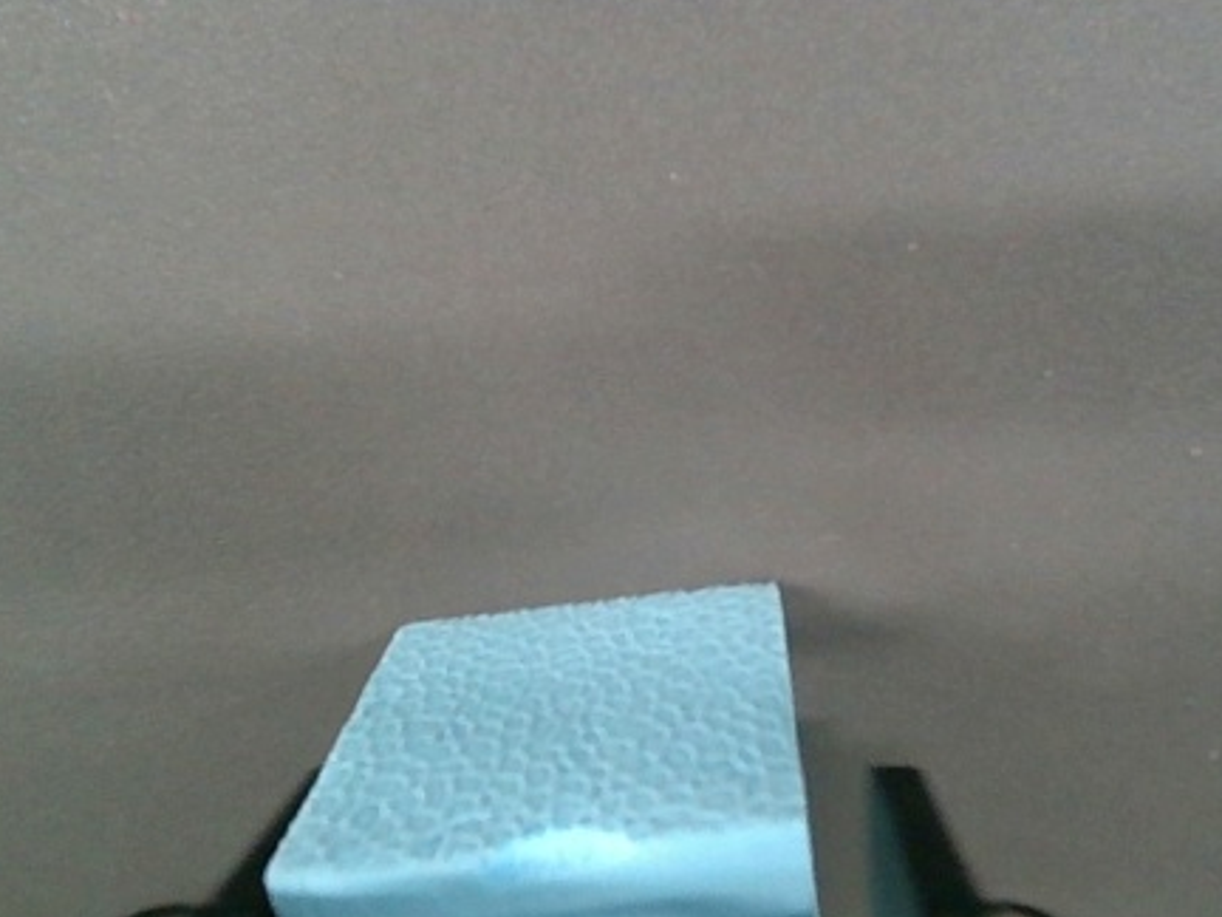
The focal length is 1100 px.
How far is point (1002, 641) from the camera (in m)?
0.171
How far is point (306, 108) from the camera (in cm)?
14.6
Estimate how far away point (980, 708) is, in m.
0.174
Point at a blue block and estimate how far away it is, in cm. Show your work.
Position in the image: (541, 887)
Edge pixels: (275, 903), (806, 844)
Apparent size = √((806 − 275)² + (903 − 844)²) = 534 px
Actual size ≈ 5.6 cm
Distance from the camera = focal length × actual size ÷ apparent size = 1100 × 5.6 ÷ 534 = 11.5 cm
